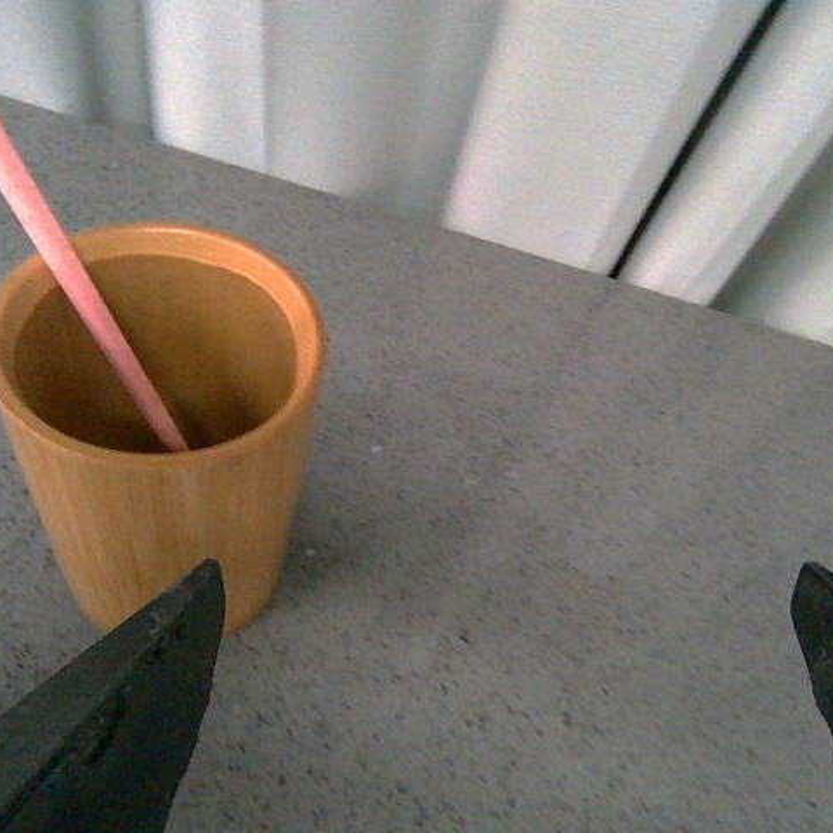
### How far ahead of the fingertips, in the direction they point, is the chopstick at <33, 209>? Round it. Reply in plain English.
Close to 10cm.

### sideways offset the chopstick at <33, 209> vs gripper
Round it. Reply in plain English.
11cm left, approximately.

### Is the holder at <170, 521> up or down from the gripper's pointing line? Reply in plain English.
Move down.

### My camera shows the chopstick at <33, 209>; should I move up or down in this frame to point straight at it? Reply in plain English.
The gripper should go up.

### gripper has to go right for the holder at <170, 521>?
no

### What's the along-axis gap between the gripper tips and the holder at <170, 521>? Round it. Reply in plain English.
6cm ahead.

